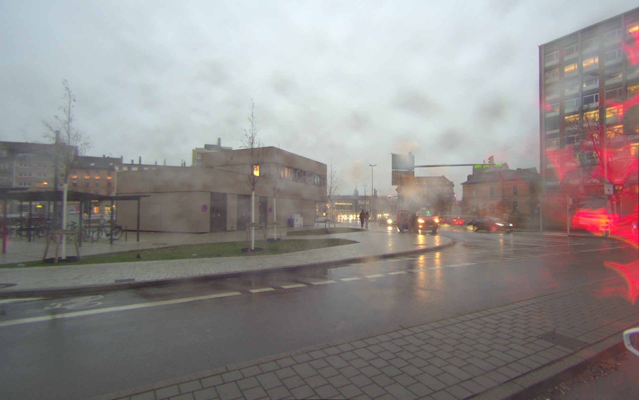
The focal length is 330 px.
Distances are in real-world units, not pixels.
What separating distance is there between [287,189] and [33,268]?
2598 centimetres

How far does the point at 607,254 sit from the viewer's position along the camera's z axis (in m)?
23.9

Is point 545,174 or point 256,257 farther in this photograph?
point 545,174

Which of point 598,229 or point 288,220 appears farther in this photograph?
point 288,220

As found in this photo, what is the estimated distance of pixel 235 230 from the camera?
79.3 ft

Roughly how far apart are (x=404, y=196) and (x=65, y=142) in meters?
21.5

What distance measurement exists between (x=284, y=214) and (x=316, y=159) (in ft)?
31.9

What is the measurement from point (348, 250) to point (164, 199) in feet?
58.5

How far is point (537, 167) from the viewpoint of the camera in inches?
2882

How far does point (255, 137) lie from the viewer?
13508mm

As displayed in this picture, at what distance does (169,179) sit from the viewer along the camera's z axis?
79.0 ft

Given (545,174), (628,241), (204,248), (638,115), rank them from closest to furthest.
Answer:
1. (638,115)
2. (204,248)
3. (628,241)
4. (545,174)

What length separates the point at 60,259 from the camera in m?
10.5

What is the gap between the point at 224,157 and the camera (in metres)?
33.5

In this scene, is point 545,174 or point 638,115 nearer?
point 638,115

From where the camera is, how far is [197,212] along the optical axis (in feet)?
75.2

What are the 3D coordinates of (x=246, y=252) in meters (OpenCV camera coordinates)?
(-2.71, 1.72, 11.74)

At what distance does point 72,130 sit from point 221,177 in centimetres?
1394

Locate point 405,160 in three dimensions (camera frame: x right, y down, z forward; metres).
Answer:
(6.69, -3.22, 26.27)

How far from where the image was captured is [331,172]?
25925mm

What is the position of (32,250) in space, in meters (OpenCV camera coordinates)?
(-11.68, 1.87, 13.23)

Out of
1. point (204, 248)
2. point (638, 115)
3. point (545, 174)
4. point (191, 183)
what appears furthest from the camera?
point (545, 174)

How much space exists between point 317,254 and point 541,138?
3173 inches
